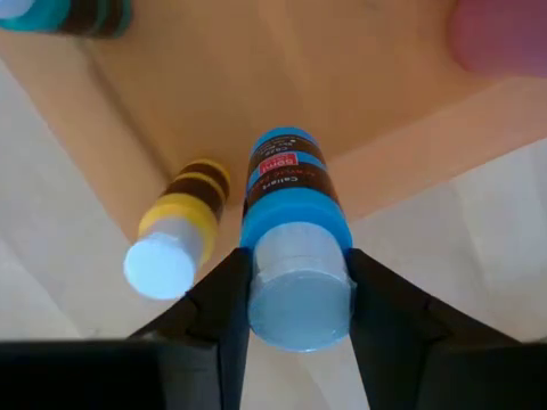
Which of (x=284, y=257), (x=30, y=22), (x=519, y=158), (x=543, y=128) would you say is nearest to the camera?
(x=284, y=257)

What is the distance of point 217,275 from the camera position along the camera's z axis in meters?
0.085

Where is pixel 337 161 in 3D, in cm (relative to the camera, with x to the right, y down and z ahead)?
(3.9, -2.7, 22.5)

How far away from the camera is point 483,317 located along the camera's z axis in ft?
0.878

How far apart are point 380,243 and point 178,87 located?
0.525 feet

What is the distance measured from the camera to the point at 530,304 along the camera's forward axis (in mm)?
263

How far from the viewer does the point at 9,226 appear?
24.4 centimetres

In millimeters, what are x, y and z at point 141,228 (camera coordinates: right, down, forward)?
(-55, 10, 153)

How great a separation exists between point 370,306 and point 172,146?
0.174m

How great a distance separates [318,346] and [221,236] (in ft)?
0.519

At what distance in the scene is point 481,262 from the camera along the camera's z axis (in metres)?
0.251

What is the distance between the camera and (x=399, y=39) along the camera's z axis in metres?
0.200

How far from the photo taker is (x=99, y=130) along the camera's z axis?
22.0 cm

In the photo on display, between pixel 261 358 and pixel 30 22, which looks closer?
pixel 30 22

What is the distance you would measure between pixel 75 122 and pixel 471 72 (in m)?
0.228

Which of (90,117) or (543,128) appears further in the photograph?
(90,117)

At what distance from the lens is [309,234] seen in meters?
0.098

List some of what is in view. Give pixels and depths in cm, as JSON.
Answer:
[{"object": "small white-capped blue paint pot", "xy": [291, 246], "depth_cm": 9.3}]
